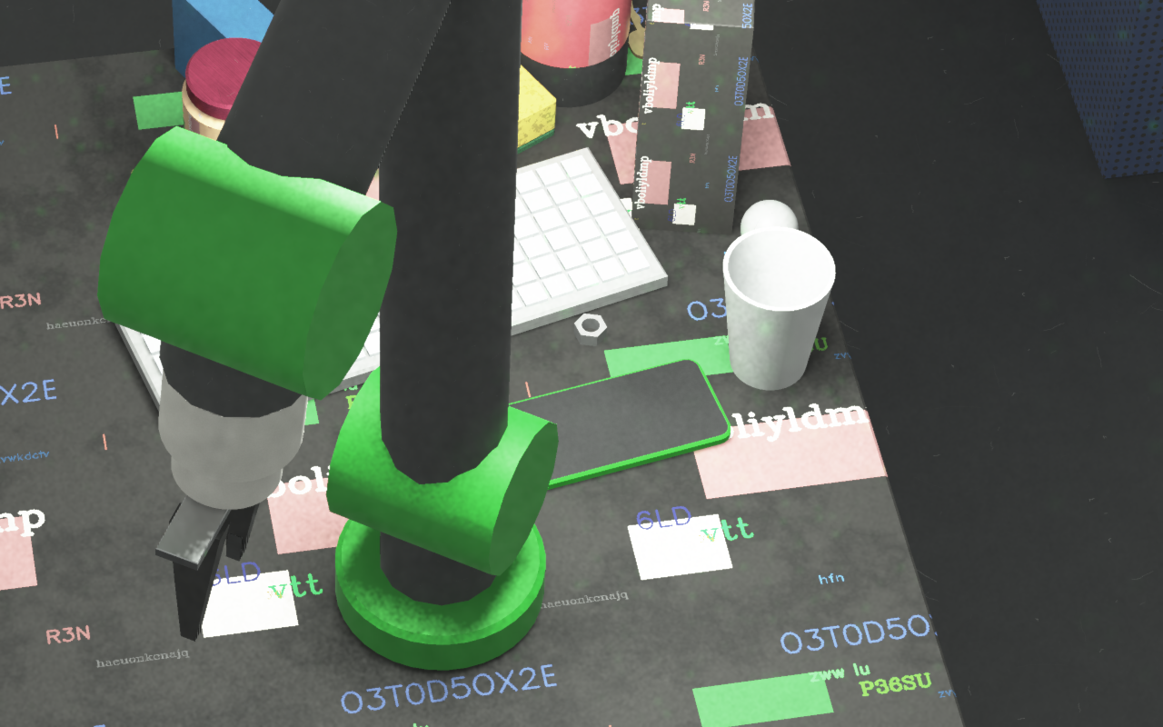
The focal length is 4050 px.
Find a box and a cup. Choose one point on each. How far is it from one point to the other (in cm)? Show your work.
Box: at (691, 114), depth ≈ 270.8 cm
Cup: at (774, 303), depth ≈ 272.1 cm
Difference across the image ≈ 13.8 cm
Depth difference = 272.1 - 270.8 = 1.3 cm
Distance = √(difference across the image² + depth difference²) = √(13.8² + 1.3²) = 13.9 cm
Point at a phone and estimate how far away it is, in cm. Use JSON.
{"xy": [631, 420], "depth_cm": 267.8}
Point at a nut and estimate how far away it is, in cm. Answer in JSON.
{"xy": [592, 323], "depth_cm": 273.5}
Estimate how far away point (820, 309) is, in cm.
265.5
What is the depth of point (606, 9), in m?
2.807
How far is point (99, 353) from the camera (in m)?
2.706
